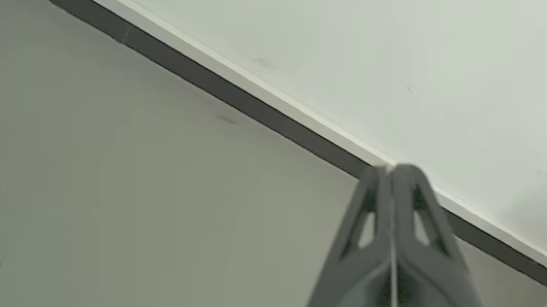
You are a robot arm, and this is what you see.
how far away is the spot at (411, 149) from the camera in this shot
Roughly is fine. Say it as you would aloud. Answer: Seven hundred eighty-seven millimetres.
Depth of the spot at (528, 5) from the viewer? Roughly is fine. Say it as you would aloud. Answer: Five hundred ninety-seven millimetres.
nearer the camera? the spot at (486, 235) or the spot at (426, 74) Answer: The spot at (426, 74).
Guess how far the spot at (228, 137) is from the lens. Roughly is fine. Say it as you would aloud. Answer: Seven hundred sixty-eight millimetres.
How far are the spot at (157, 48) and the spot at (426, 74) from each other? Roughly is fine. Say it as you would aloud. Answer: Three hundred eighty-nine millimetres.
